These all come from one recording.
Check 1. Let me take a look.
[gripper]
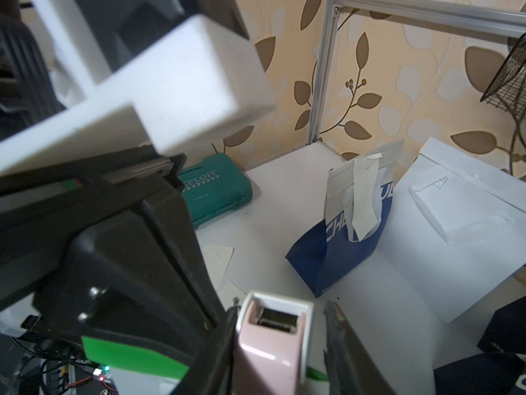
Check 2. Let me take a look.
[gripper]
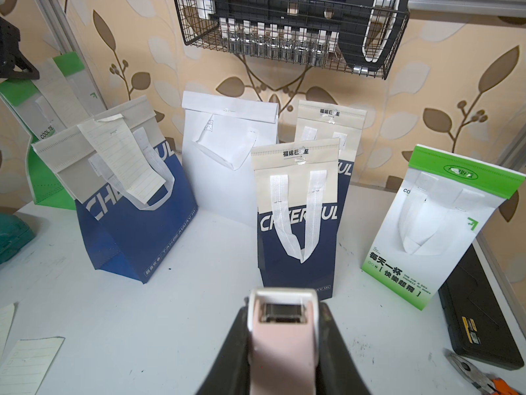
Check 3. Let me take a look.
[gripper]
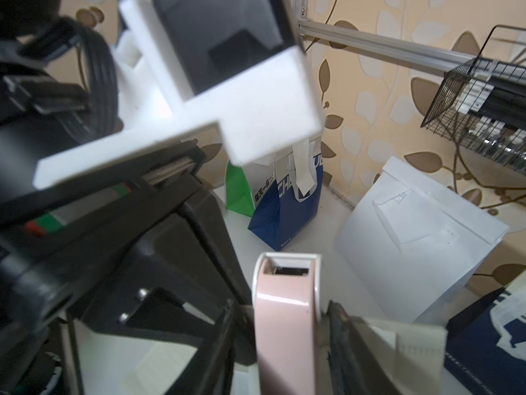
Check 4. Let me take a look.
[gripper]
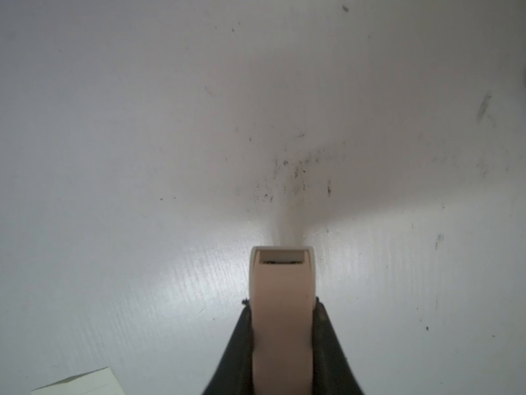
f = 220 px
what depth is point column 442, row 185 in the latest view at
5.2 inches
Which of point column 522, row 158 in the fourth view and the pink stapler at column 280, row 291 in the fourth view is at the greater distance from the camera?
point column 522, row 158 in the fourth view
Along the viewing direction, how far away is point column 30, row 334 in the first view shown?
12.1 inches
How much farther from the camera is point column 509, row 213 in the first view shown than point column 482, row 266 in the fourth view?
7.4 inches
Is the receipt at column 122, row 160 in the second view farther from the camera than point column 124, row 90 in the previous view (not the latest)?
yes
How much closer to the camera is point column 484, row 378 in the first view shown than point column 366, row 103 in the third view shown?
12.5 inches
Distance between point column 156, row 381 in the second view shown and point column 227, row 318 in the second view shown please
4.9 inches
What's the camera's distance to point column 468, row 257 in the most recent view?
5.5 inches
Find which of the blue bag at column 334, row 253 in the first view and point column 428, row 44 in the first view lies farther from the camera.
point column 428, row 44 in the first view
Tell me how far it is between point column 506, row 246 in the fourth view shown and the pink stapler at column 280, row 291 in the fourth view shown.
6.5 inches
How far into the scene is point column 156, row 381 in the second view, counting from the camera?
13.7 inches
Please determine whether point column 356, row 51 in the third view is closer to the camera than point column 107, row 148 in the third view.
no
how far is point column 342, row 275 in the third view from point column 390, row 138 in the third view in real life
14.0 inches
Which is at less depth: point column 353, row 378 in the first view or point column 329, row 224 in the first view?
point column 353, row 378 in the first view
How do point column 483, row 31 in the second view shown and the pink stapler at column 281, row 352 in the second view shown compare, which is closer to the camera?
the pink stapler at column 281, row 352 in the second view shown
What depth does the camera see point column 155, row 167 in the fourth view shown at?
5.6 inches
